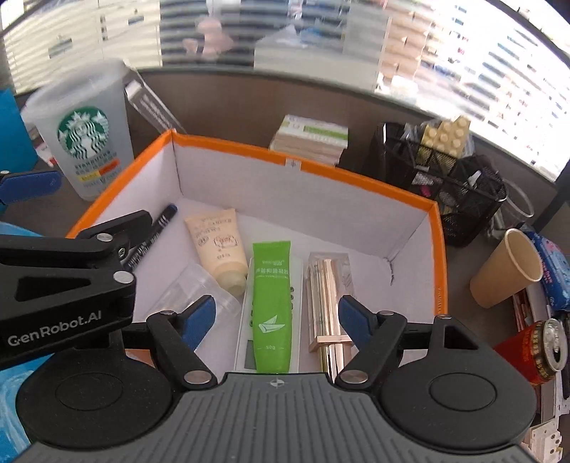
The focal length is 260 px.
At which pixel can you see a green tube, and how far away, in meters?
(273, 299), 0.231 meters

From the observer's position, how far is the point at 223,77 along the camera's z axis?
33.5 cm

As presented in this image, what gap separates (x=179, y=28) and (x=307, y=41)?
0.189 metres

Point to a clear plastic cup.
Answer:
(192, 292)

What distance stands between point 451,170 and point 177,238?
1.237 ft

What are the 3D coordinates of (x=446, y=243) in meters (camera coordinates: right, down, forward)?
(0.252, 0.010, 0.332)

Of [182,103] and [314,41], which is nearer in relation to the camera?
[314,41]

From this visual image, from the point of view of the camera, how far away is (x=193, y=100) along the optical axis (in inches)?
14.64

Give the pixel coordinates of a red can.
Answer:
(534, 351)

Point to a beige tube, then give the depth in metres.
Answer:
(219,245), 0.258 metres

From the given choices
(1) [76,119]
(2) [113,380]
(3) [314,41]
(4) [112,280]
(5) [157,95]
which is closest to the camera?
(2) [113,380]

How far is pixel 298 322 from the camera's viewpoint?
0.746 feet

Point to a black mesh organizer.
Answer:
(438, 178)

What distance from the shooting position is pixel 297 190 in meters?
0.266

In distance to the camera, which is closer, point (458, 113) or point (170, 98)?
point (458, 113)

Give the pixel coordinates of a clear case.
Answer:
(330, 296)

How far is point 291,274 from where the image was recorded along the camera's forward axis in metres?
0.259

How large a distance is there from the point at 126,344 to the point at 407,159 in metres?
0.323

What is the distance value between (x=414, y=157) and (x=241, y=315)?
0.959 feet

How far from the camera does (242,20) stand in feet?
0.877

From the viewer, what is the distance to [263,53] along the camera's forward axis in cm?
30.5

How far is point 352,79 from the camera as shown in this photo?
0.306m

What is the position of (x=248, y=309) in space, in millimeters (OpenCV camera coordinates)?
(-24, 67, 236)
